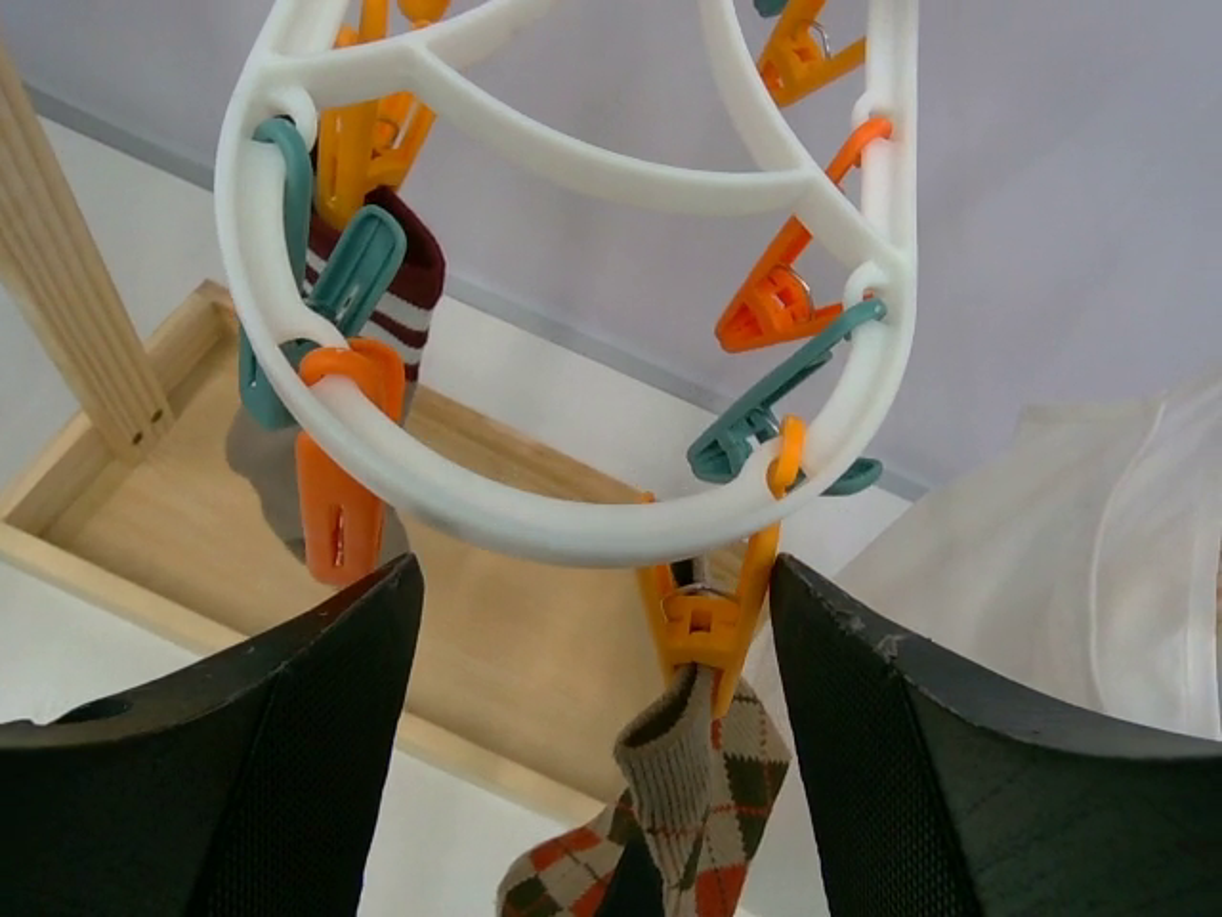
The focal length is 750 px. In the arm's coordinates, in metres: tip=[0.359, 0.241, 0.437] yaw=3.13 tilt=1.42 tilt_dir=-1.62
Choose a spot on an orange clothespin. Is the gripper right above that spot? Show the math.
Orange clothespin: pixel (701, 625)
Spot straight below the gripper: (592, 566)
Offset right in the picture ~ 0.021 m
Offset up in the picture ~ -0.012 m
Picture right, in the arm's axes = (cos(yaw), sin(yaw)) = (cos(3.13), sin(3.13)) = (-1.000, 0.012)
Picture up, in the arm's axes = (-sin(yaw), cos(yaw)) = (-0.012, -1.000)
Move = offset right * picture right + offset up * picture up = 0.021 * (-1.000, 0.012) + (-0.012) * (-0.012, -1.000) = (-0.021, 0.012) m
Target = tip + move = (0.359, 0.241) + (-0.021, 0.012) = (0.338, 0.253) m
Distance to move = sqrt((-0.021)**2 + 0.012**2) = 0.024 m
Lined up (within 0.02 m)? 0.024 >= 0.02, so no
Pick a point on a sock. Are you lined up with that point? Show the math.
Sock: pixel (736, 778)
Spot straight below the gripper: (592, 566)
Offset right in the picture ~ 0.074 m
Offset up in the picture ~ -0.023 m
Picture right, in the arm's axes = (cos(yaw), sin(yaw)) = (cos(3.13), sin(3.13)) = (-1.000, 0.012)
Picture up, in the arm's axes = (-sin(yaw), cos(yaw)) = (-0.012, -1.000)
Move = offset right * picture right + offset up * picture up = 0.074 * (-1.000, 0.012) + (-0.023) * (-0.012, -1.000) = (-0.074, 0.024) m
Target = tip + move = (0.359, 0.241) + (-0.074, 0.024) = (0.285, 0.265) m
Distance to move = sqrt((-0.074)**2 + 0.024**2) = 0.078 m
Lined up (within 0.02 m)? 0.078 >= 0.02, so no
